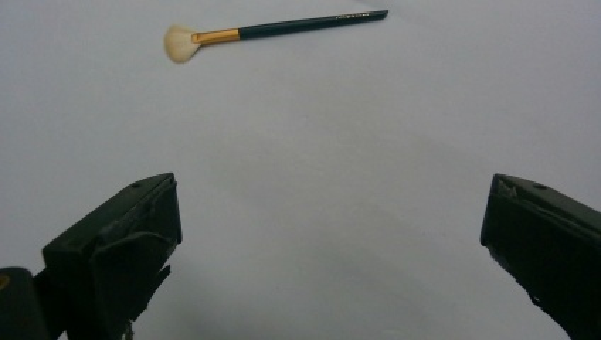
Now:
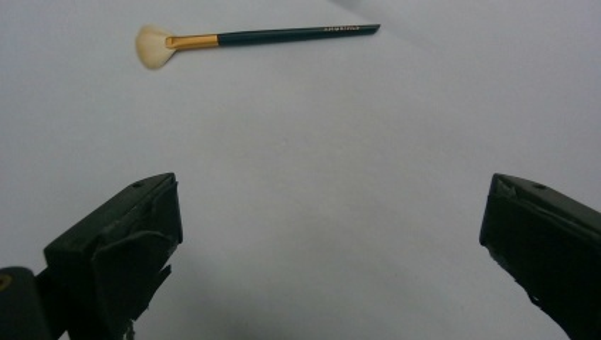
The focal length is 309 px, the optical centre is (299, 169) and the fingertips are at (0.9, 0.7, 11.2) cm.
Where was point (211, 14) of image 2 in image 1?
[228, 13]
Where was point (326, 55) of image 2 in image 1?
[339, 41]
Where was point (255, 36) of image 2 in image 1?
[273, 28]
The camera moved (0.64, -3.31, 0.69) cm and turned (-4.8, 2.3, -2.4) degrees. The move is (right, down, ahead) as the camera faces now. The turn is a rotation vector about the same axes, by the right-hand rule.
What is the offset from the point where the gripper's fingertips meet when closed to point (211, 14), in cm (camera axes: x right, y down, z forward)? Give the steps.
Same point in image 1: (228, 13)
Lens distortion: small
Without the rotation = (228, 13) rotated by (4.8, -2.3, 2.4) degrees = (219, -26)
Disparity in y = -26 - 14 = -40 px
Pixels from centre = -26 - 169 = -195 px
Depth = (focal length * move down - pixels from centre * move ahead) / disparity = (309 * (-3.31) - (-195) * 0.69) / (-40) = (-1022.79 - (-134.55)) / (-40) = -888.24 / (-40) = 22.2 cm
Right of the camera = (x - centre x) * depth / focal length = (211 - 299) * 22.2 / 309 = -6.3 cm
Down from the camera = (y - centre y) * depth / focal length = (14 - 169) * 22.2 / 309 = -11.1 cm
From the fingertips = (right, down, depth) - fingertips = (-6.3, -11.1, 22.2) - (0.9, 0.7, 11.2) = (-7.2, -11.8, 11.0) cm
Between the fingers? no
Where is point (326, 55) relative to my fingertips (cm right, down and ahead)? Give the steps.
Same point in image 1: (339, 41)
Lens distortion: small
Without the rotation = (339, 41) rotated by (4.8, -2.3, 2.4) degrees = (334, 12)
Disparity in y = 12 - 55 = -43 px
Pixels from centre = 12 - 169 = -157 px
Depth = (focal length * move down - pixels from centre * move ahead) / disparity = (309 * (-3.31) - (-157) * 0.69) / (-43) = (-1022.79 - (-108.33)) / (-43) = -914.46 / (-43) = 21.3 cm
Right of the camera = (x - centre x) * depth / focal length = (326 - 299) * 21.3 / 309 = 1.9 cm
Down from the camera = (y - centre y) * depth / focal length = (55 - 169) * 21.3 / 309 = -7.9 cm
From the fingertips = (right, down, depth) - fingertips = (1.9, -7.9, 21.3) - (0.9, 0.7, 11.2) = (1.0, -8.6, 10.1) cm
Between the fingers? no
